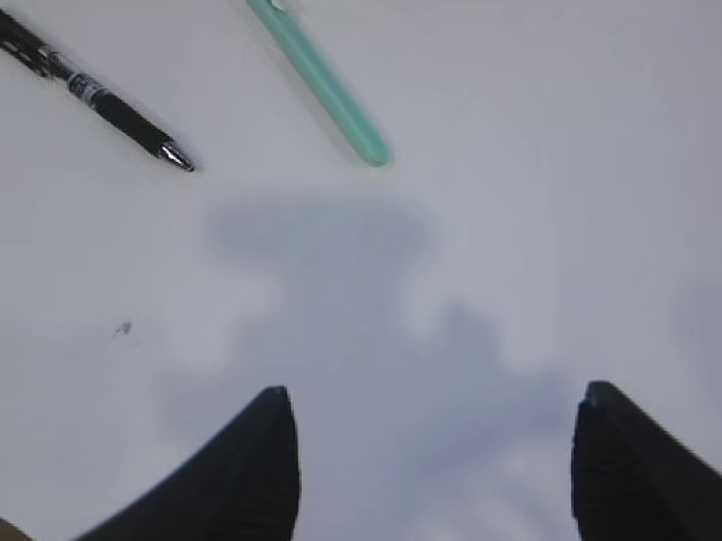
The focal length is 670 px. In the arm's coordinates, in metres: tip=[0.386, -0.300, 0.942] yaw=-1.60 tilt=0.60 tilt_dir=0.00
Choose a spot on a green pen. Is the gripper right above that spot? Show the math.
Green pen: pixel (316, 71)
Spot straight below the gripper: (433, 390)
Offset right in the image: about -0.053 m
Offset up in the image: about 0.146 m
Image right, in the arm's axes = (cos(yaw), sin(yaw)) = (cos(-1.60), sin(-1.60)) = (-0.029, -1.000)
Image up, in the arm's axes = (-sin(yaw), cos(yaw)) = (1.000, -0.029)
Move = offset right * image right + offset up * image up = -0.053 * (-0.029, -1.000) + 0.146 * (1.000, -0.029) = (0.148, 0.049) m
Goal = tip + move = (0.386, -0.300) + (0.148, 0.049) = (0.534, -0.251) m
Length of the move = sqrt(0.148^2 + 0.049^2) = 0.156 m
Lined up (within 0.02 m)? 0.156 >= 0.02, so no
